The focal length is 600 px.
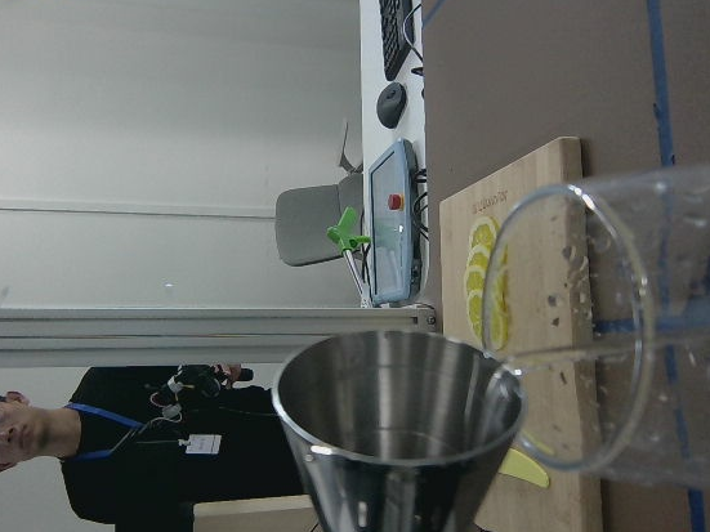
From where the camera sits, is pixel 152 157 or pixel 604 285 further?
pixel 152 157

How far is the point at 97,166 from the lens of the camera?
2.489 m

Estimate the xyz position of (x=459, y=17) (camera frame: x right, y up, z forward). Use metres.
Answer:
(0.116, 0.278, 0.669)

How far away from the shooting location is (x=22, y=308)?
2.009 feet

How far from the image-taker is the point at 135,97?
2560 mm

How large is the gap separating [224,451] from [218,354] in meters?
1.041

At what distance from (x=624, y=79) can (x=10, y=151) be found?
2.585m

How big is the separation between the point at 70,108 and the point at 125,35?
15.99 inches

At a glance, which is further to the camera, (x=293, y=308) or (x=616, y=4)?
(x=293, y=308)

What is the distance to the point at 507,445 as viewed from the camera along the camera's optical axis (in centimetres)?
16.3

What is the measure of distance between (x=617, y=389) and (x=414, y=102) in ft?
3.263

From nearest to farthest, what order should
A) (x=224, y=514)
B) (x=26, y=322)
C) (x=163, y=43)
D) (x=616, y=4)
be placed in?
(x=616, y=4) < (x=26, y=322) < (x=224, y=514) < (x=163, y=43)

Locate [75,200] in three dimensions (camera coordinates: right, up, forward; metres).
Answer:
(-1.155, 0.272, 2.452)

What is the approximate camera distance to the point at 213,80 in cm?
265.1

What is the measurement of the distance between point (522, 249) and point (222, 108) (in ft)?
8.677

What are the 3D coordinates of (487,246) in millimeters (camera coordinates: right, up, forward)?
(120, 17, 543)

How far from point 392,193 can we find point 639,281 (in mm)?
1028

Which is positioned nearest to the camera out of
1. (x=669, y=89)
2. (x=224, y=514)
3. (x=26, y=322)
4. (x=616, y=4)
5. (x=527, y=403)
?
(x=527, y=403)

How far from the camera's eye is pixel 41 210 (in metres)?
2.419

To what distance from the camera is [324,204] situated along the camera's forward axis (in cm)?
224.1

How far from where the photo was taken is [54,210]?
95.62 inches

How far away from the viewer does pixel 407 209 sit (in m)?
1.057

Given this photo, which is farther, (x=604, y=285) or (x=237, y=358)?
(x=237, y=358)
